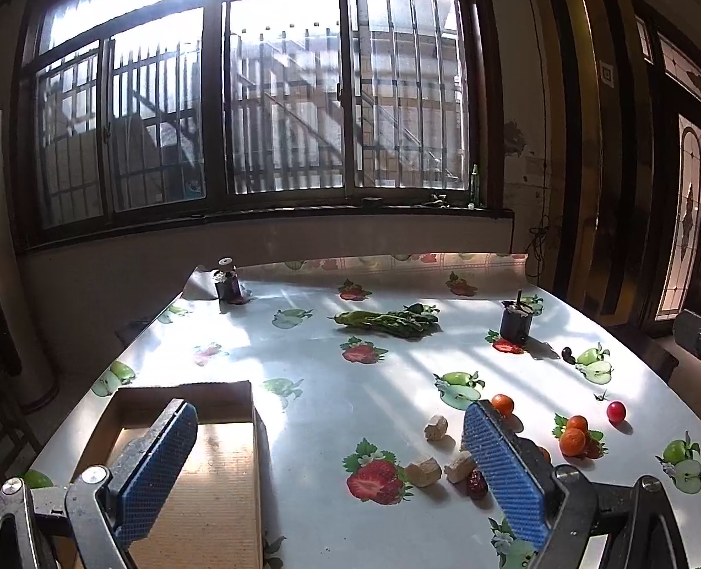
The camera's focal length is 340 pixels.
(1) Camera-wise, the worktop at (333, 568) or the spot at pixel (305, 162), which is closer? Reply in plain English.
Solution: The worktop at (333, 568), I think.
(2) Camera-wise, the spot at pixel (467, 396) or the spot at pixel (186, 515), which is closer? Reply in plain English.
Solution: The spot at pixel (186, 515), I think.
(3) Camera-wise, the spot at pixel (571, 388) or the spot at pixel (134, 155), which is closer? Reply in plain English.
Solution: The spot at pixel (571, 388), I think.
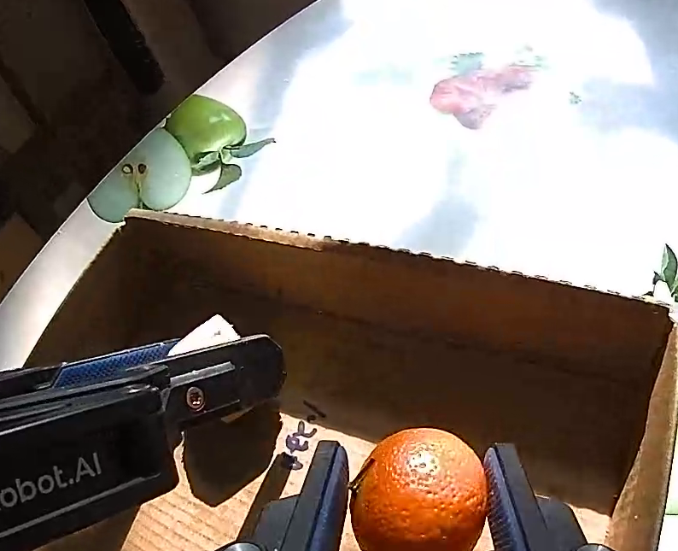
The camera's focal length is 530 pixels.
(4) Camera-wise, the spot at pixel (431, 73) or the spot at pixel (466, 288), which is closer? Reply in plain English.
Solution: The spot at pixel (466, 288), I think.
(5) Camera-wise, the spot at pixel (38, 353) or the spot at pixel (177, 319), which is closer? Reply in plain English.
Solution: The spot at pixel (38, 353), I think.
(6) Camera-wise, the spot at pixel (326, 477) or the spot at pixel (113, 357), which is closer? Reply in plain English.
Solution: The spot at pixel (326, 477), I think.
